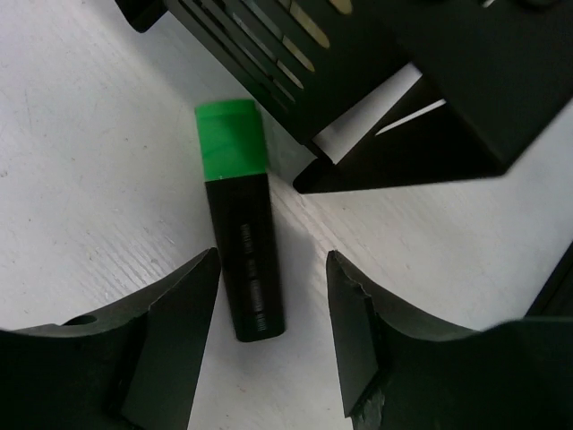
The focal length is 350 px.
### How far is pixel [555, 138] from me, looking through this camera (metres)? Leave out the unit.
0.19

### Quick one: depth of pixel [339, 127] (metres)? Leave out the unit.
0.17

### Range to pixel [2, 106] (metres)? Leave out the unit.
0.14

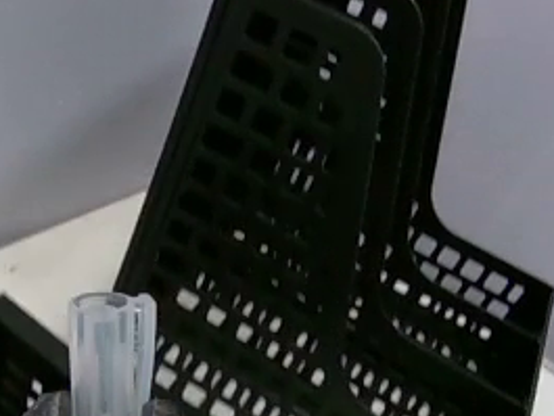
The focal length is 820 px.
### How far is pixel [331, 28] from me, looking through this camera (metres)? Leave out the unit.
0.39

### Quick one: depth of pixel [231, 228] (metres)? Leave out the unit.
0.46

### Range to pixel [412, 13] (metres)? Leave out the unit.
0.47

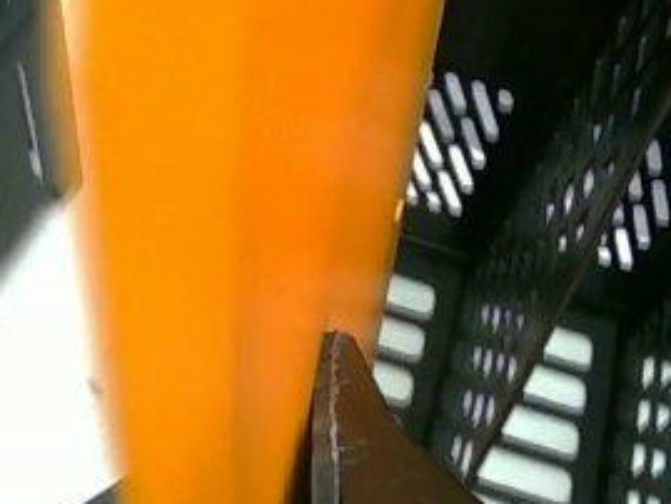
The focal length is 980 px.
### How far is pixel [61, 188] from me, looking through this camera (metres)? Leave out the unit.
0.47

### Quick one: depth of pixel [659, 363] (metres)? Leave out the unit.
0.42

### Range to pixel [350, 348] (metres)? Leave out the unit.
0.13

